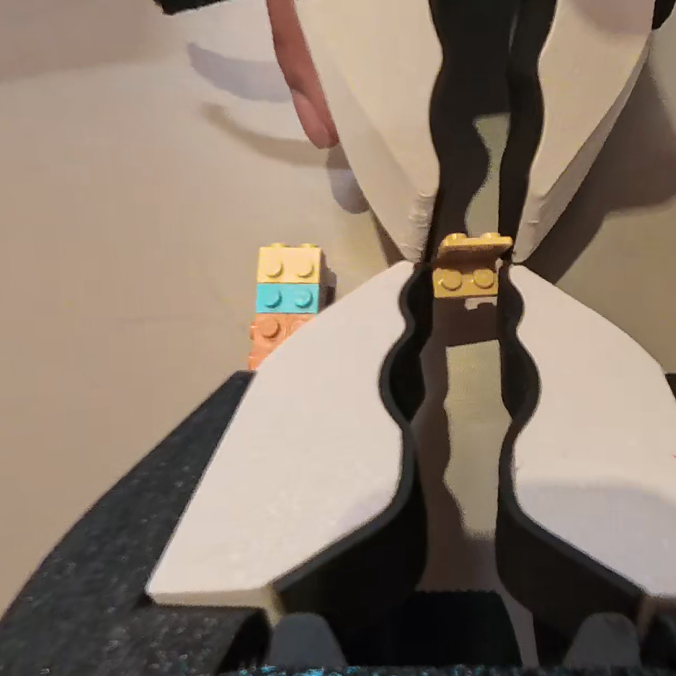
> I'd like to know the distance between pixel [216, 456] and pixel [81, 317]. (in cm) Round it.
I get 11 cm.
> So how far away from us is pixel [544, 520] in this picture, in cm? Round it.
The depth is 7 cm.
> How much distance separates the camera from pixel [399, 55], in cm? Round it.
The depth is 11 cm.
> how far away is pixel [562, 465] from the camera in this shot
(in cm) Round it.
Looks like 7 cm.
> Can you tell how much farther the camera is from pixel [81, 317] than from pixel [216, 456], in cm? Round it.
By about 10 cm.
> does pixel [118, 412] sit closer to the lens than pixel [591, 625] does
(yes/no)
No.
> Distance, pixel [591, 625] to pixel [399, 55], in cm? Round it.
Roughly 10 cm in a straight line.
